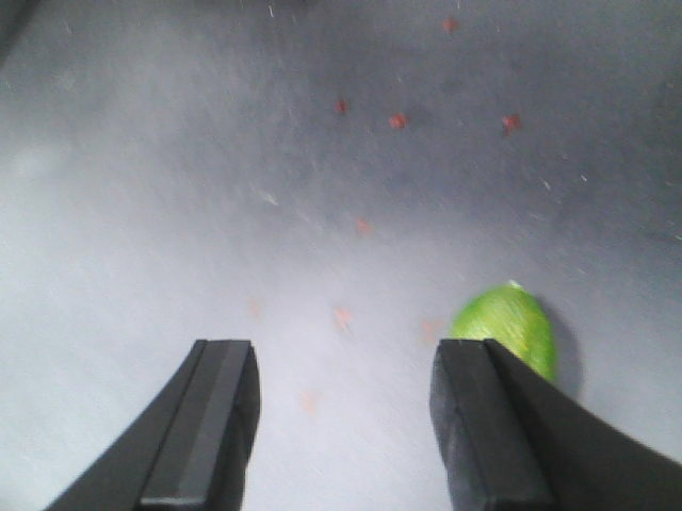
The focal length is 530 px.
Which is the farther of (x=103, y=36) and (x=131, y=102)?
(x=103, y=36)

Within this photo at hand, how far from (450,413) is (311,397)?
0.212 meters

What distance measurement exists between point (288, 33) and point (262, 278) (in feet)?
0.647

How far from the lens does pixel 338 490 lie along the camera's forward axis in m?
0.272

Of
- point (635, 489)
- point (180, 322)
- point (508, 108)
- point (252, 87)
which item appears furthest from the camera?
point (252, 87)

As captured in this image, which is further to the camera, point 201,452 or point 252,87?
point 252,87

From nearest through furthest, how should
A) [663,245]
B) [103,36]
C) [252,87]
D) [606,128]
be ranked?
[663,245], [606,128], [252,87], [103,36]

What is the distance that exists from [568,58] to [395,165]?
11.5cm

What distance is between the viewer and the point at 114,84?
1.536ft

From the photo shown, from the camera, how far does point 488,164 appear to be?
0.302 meters

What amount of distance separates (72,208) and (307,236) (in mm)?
221

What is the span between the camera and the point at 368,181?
33.0 centimetres

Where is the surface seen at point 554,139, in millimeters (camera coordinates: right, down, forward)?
(118, -55, 291)

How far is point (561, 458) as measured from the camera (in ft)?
0.237

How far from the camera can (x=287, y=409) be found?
0.298 m

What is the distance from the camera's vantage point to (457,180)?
30.6cm

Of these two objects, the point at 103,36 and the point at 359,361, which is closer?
the point at 359,361

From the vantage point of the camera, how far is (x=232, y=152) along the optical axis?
385 millimetres

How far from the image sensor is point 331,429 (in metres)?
0.285

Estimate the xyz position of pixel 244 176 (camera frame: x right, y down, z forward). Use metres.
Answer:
(-0.068, -0.045, 0.373)

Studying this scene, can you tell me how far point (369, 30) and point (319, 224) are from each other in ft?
0.489

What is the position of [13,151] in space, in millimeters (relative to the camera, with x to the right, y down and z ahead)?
(-304, -82, 492)

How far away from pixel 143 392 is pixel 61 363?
0.081 m
